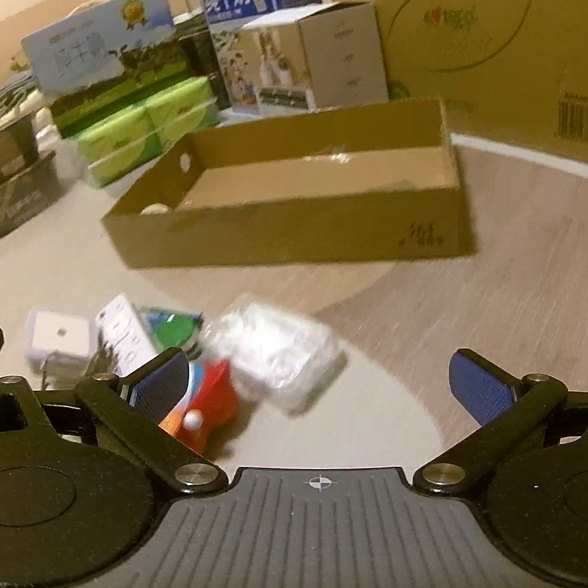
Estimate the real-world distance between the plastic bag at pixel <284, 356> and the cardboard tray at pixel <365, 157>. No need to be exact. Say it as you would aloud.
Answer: three hundred eighteen millimetres
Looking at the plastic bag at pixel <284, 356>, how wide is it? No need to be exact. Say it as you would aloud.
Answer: sixty-five millimetres
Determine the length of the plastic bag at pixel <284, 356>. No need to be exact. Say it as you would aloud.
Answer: ninety-six millimetres
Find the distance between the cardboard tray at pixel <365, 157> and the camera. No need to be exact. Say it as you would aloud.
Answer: five hundred nine millimetres
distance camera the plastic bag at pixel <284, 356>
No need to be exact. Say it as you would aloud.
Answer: two hundred fifty-nine millimetres
